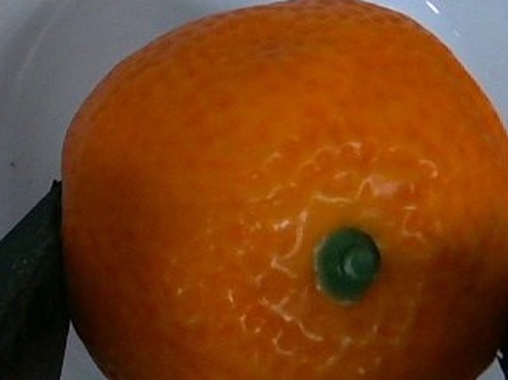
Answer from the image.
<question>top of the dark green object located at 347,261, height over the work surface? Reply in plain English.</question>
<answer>Its top is 8.9 cm up.</answer>
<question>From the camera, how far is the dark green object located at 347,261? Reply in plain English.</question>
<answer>About 7.4 cm from the camera.</answer>
